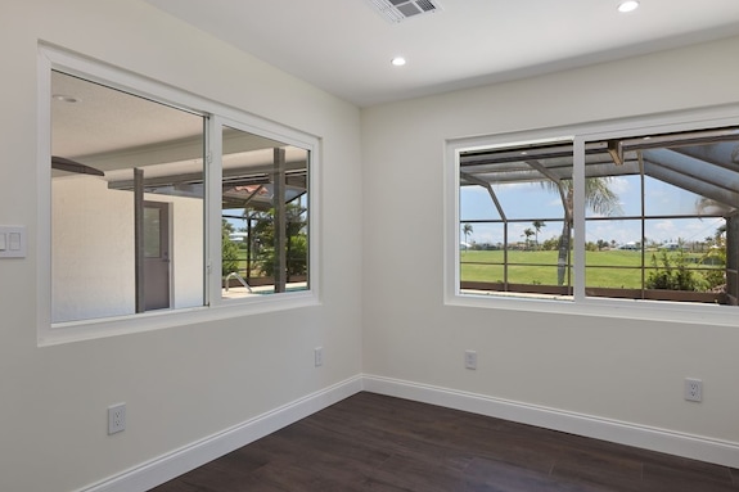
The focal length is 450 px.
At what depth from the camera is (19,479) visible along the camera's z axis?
6.15 ft

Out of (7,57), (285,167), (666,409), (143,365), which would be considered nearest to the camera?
(7,57)

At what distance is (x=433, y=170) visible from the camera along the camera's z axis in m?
3.71

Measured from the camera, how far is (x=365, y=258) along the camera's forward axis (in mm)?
4062

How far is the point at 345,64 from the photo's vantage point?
3.12 metres

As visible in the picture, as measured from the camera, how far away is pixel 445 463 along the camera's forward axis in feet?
8.66

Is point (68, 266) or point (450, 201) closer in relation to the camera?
point (68, 266)

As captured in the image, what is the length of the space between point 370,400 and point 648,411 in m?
2.02

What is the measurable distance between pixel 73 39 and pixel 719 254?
3788mm

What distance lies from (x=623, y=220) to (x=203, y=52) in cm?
295

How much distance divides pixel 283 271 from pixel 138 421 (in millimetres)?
1402

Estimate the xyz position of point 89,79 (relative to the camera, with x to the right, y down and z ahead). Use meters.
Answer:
(-1.39, -0.83, 2.22)

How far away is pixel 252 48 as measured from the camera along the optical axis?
2874 mm

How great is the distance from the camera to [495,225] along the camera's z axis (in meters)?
3.62

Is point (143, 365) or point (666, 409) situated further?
point (666, 409)

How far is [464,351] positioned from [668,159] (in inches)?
77.4

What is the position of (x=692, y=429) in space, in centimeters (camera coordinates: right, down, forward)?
(199, 113, 272)

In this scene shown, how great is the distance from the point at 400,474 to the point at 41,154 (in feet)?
7.94

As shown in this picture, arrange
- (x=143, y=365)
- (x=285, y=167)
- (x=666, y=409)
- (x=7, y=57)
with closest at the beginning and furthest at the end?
(x=7, y=57), (x=143, y=365), (x=666, y=409), (x=285, y=167)

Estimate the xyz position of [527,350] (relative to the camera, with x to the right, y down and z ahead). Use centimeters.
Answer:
(117, 77, 329)

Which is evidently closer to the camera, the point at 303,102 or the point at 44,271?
the point at 44,271

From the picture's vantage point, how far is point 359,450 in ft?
9.21

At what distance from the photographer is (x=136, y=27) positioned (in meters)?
2.33
